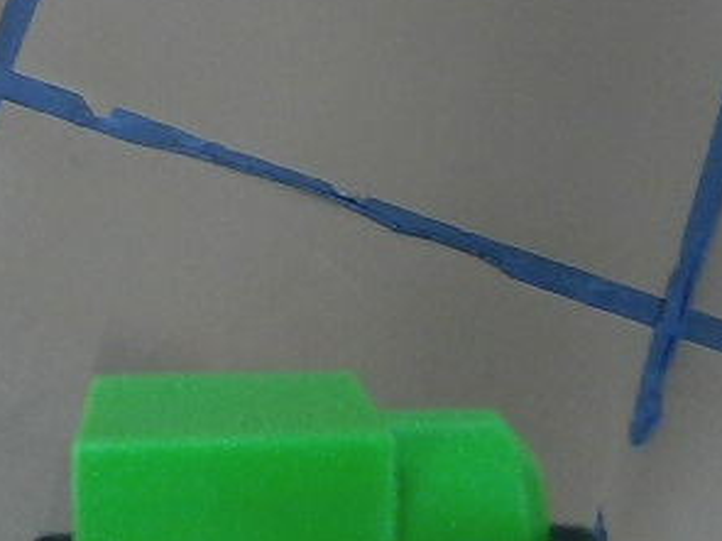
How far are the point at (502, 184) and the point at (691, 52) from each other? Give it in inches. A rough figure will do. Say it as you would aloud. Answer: Three inches.
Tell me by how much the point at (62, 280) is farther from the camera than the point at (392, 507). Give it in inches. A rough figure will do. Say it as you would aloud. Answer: Nine inches.
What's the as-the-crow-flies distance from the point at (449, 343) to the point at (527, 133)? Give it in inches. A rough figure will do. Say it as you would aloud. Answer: Three inches.
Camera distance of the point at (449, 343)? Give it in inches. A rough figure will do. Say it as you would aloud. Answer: Fifteen inches.
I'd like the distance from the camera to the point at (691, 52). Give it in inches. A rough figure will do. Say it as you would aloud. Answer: Fifteen inches.
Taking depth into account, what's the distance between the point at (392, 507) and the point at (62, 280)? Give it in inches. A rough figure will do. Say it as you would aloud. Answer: Ten inches.
